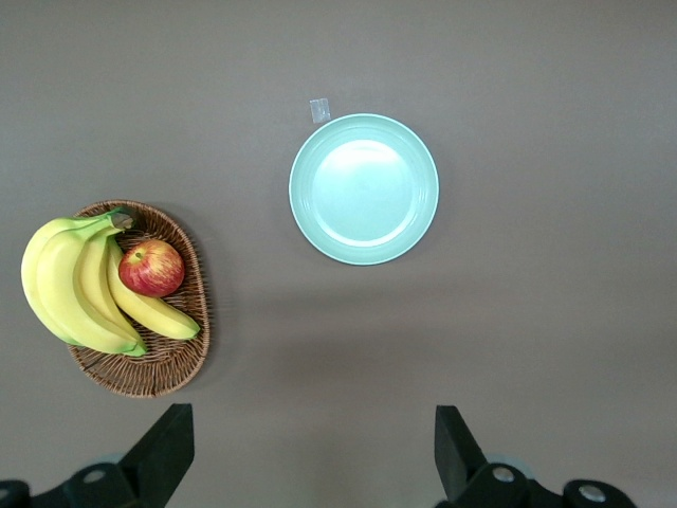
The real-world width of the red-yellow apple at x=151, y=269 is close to 7.9 centimetres.
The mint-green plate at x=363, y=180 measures 19.8 centimetres across.
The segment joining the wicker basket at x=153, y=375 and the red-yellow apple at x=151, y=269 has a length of 17.7 centimetres.
